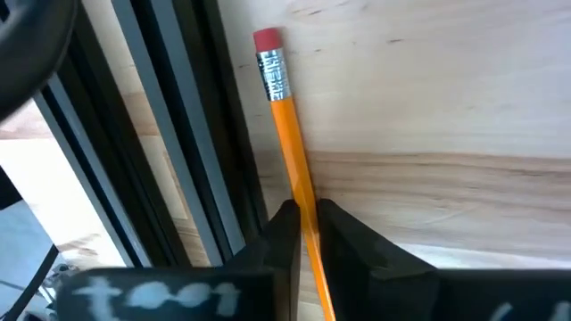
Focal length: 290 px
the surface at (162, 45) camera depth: 0.081 m
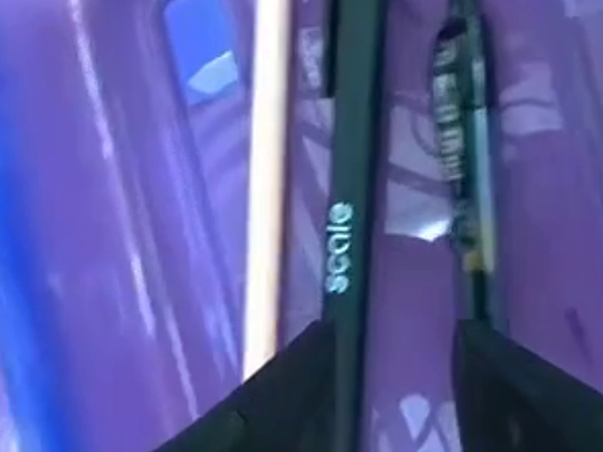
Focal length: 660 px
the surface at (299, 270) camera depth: 0.148 m
